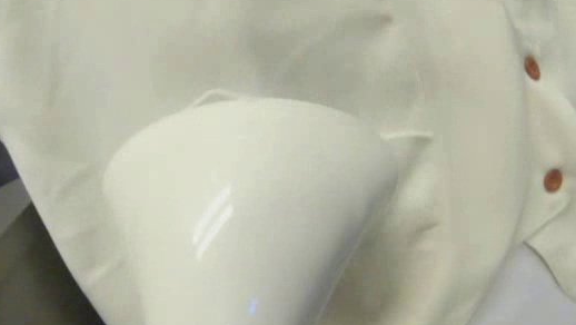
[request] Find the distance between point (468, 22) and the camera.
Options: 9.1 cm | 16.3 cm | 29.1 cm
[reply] 16.3 cm
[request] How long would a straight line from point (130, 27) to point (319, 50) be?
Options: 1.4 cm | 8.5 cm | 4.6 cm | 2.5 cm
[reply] 8.5 cm
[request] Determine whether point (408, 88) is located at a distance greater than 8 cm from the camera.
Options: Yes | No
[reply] Yes
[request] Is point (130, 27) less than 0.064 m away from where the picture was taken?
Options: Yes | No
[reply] No
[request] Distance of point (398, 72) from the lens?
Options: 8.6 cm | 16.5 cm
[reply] 16.5 cm
